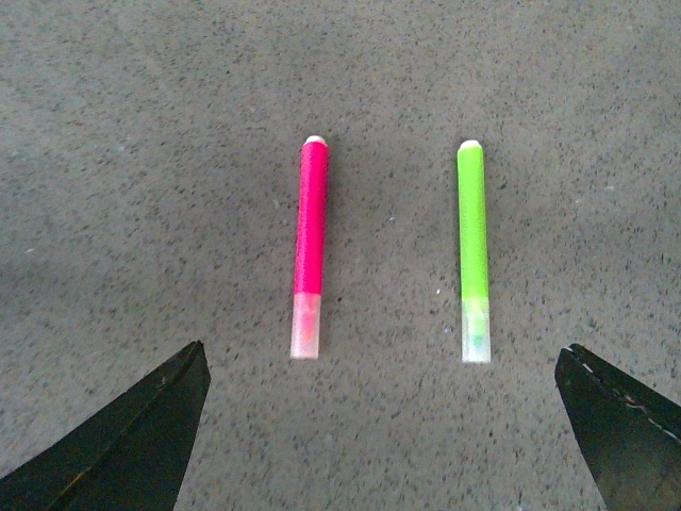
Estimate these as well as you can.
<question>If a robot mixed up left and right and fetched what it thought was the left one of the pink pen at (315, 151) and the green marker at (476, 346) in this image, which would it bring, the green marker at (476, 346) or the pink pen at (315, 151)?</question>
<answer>the green marker</answer>
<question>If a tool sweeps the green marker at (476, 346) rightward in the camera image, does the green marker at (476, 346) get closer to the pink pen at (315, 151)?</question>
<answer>no</answer>
